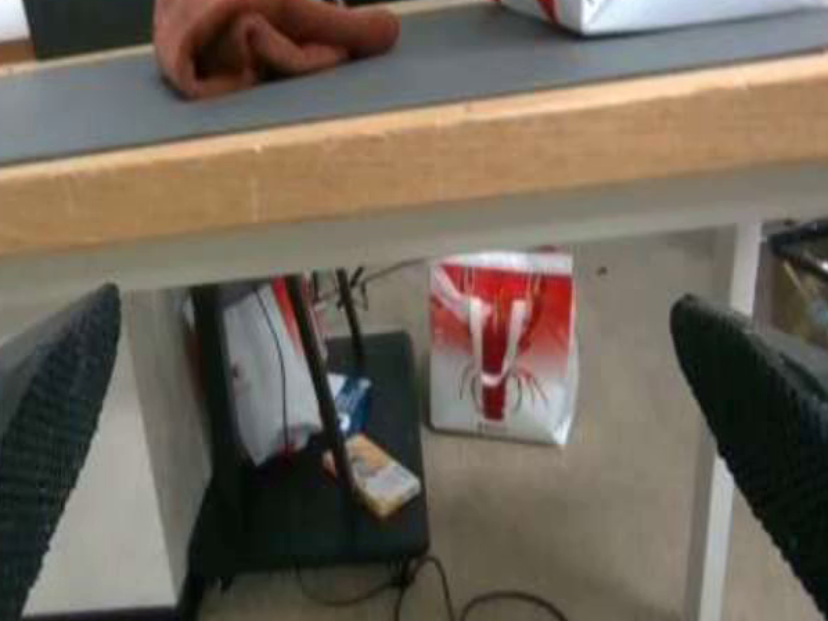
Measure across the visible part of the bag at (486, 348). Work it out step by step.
Real size ≈ 28.9 cm
Edge pixels: (431, 348), (575, 348)
Size in pixels = 575 - 431 = 144 px
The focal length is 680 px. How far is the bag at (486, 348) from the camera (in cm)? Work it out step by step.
Distance = focal length · real size / size in pixels = 680 · 28.9 / 144 = 136.5 cm
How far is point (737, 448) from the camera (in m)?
0.112
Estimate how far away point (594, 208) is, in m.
0.267
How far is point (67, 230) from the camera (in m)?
0.264
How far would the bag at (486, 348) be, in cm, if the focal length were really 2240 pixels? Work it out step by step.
Distance = focal length · real size / size in pixels = 2240 · 28.9 / 144 = 449.6 cm
